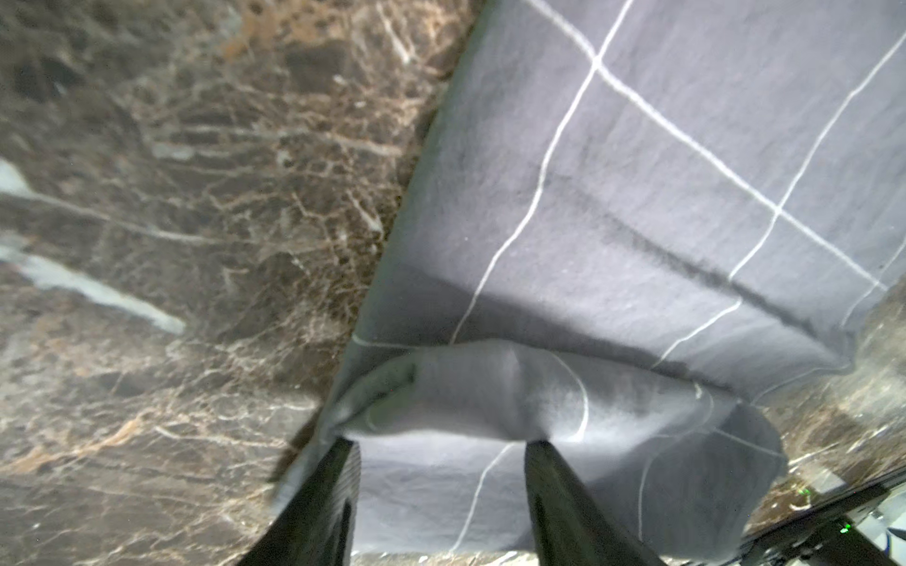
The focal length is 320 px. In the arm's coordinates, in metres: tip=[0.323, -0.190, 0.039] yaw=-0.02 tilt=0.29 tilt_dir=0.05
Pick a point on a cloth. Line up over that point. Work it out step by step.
Cloth: at (643, 258)
Going straight down, the gripper lands at: (441, 436)
Gap right in the picture ≈ 0.063 m
Gap up in the picture ≈ 0.049 m
Picture right, in the arm's axes = (cos(yaw), sin(yaw)) = (cos(-0.02), sin(-0.02)) = (1.000, -0.020)
Picture up, in the arm's axes = (-sin(yaw), cos(yaw)) = (0.020, 1.000)
Move = gap right * picture right + gap up * picture up = 0.063 * (1.000, -0.020) + 0.049 * (0.020, 1.000) = (0.064, 0.048) m
Target = tip + move = (0.323, -0.190) + (0.064, 0.048) = (0.387, -0.142) m
Length of the move = sqrt(0.064^2 + 0.048^2) = 0.080 m
Lined up before the move (within 0.02 m)? 0.080 >= 0.02, so no
